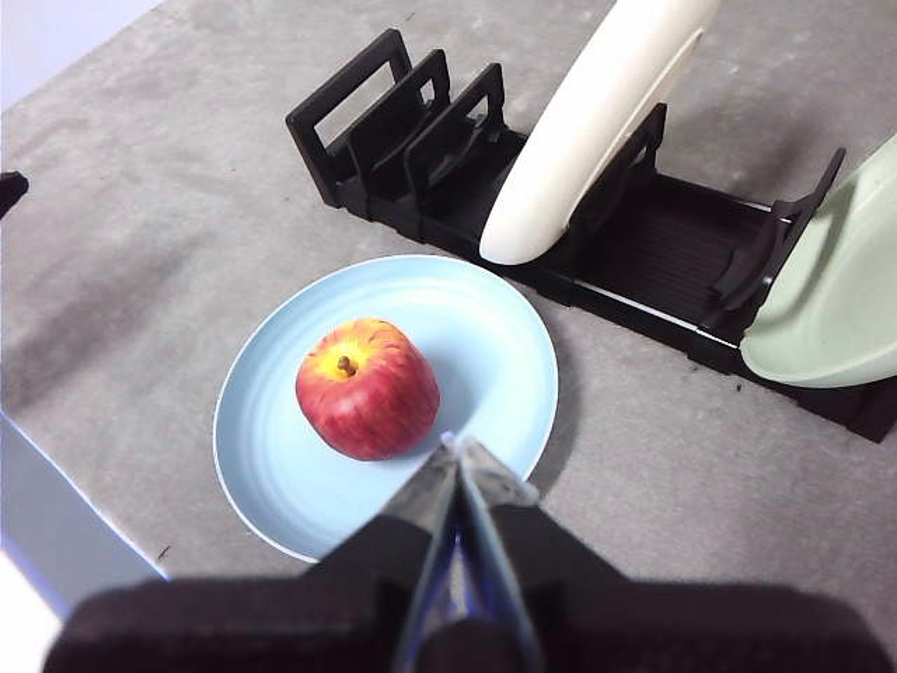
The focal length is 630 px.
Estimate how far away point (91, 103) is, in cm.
65.5
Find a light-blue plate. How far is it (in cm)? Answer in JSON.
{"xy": [485, 338], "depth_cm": 38.8}
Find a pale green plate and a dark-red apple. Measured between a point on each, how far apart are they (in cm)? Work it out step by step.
Pale green plate: pixel (836, 303), depth ~ 33.4 cm
Dark-red apple: pixel (366, 390), depth ~ 30.3 cm
Gap across the image ~ 24.6 cm
Depth gap = 33.4 - 30.3 = 3.1 cm
Total distance = sqrt(gap across the image**2 + depth gap**2) = sqrt(24.6**2 + 3.1**2) = 24.8 cm
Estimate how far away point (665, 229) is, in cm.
41.5
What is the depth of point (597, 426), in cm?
35.0
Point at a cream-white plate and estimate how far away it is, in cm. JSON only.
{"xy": [594, 119], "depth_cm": 26.0}
